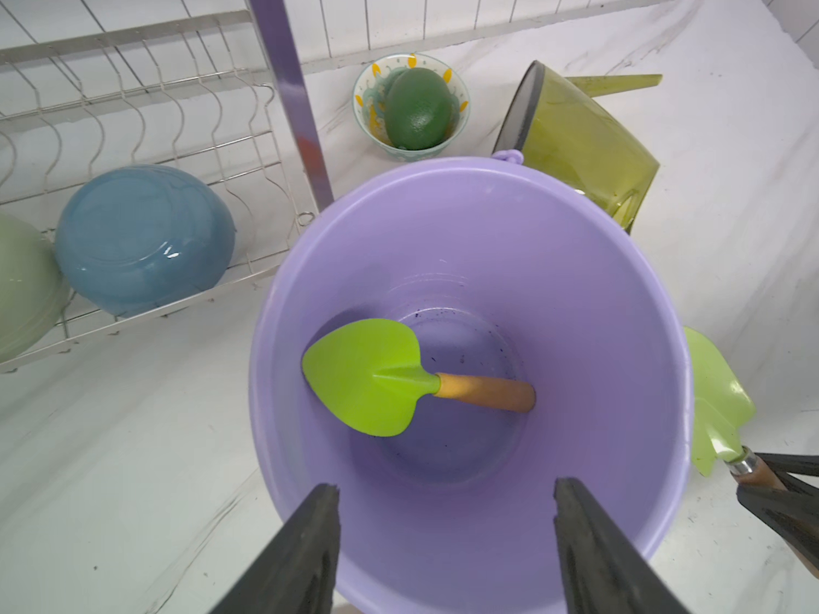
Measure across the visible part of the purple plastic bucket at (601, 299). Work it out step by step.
Actual size ≈ 20.2 cm
Opposite edges: (249, 382), (693, 382)
Apparent size = 693 − 249 = 444 px
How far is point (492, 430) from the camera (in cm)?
32.3
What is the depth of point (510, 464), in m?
0.301
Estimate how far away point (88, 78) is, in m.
0.349
